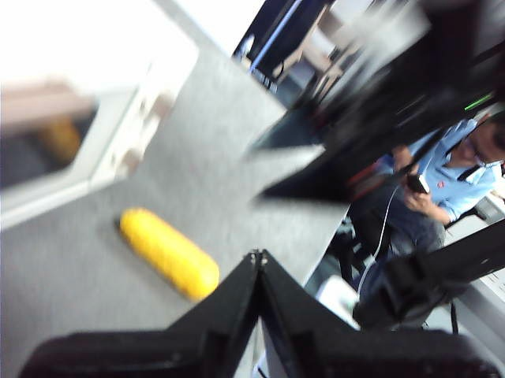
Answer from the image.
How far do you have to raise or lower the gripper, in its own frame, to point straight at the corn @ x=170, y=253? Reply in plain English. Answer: You'd move 14 cm down.
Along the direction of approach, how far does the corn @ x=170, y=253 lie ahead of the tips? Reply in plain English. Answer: About 24 cm, forward only.
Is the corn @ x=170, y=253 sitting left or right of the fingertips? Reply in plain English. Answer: It's left for the corn @ x=170, y=253.
